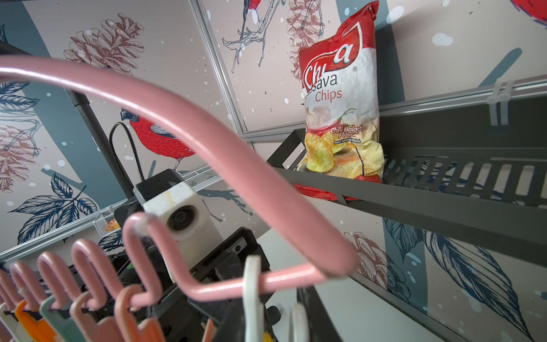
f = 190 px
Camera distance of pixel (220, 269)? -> It's 16.3 cm away.
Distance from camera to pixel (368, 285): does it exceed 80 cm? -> No.
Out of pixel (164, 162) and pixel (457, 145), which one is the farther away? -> That's pixel (164, 162).
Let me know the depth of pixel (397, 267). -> Around 46.8 cm.
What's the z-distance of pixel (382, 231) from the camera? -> 47.3 cm.
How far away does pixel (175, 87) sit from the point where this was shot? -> About 71.4 cm from the camera.
